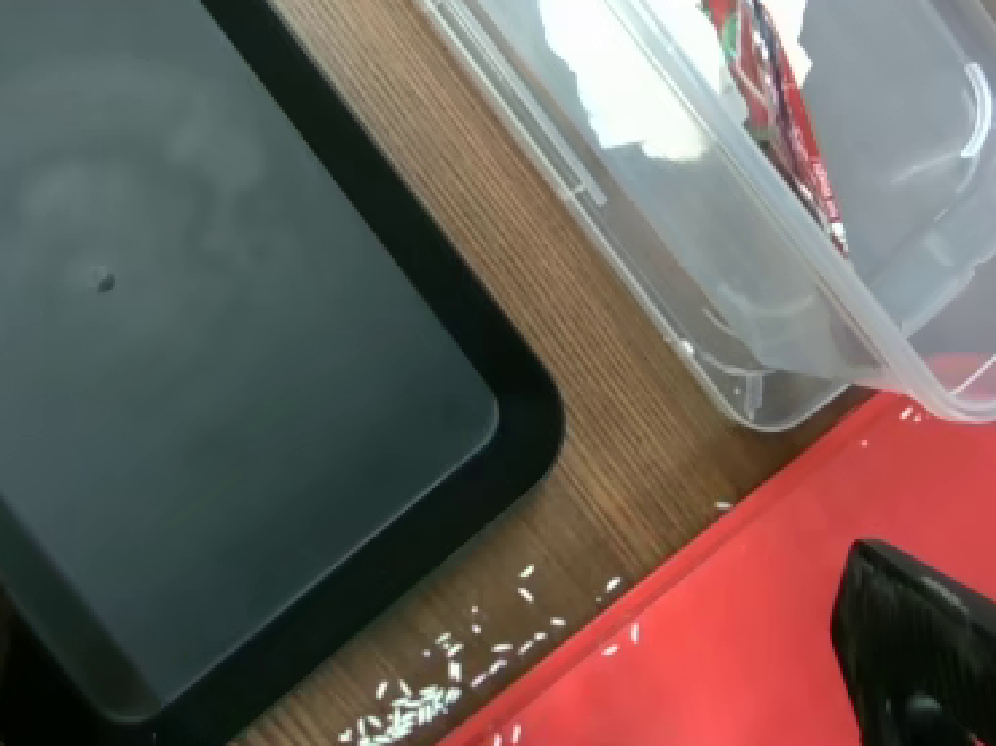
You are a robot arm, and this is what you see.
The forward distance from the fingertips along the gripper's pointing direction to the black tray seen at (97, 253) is 194 millimeters.
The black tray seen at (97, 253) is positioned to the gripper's left.
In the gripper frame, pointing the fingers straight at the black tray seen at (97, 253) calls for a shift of 108 millimeters left and 49 millimeters down.
